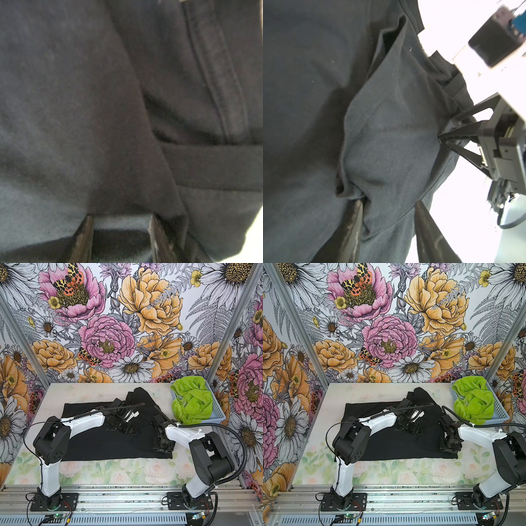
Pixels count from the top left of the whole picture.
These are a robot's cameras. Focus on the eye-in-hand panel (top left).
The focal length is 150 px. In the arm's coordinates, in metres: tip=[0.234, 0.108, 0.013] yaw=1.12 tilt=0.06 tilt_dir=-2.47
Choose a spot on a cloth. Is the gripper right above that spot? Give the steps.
Cloth: pixel (29, 114)
Spot straight below the gripper: (120, 223)
Gap right in the image ≈ -0.041 m
Gap up in the image ≈ 0.067 m
Image right, in the arm's axes = (cos(yaw), sin(yaw)) = (cos(1.12), sin(1.12)) = (0.436, 0.900)
Image up, in the arm's axes = (-sin(yaw), cos(yaw)) = (-0.900, 0.436)
Move = gap right * image right + gap up * image up = -0.041 * (0.436, 0.900) + 0.067 * (-0.900, 0.436) = (-0.078, -0.008) m
Target = tip + move = (0.234, 0.108) + (-0.078, -0.008) = (0.156, 0.100) m
Distance to move = sqrt((-0.078)^2 + (-0.008)^2) = 0.078 m
Lined up (within 0.02 m)? 0.078 >= 0.02, so no
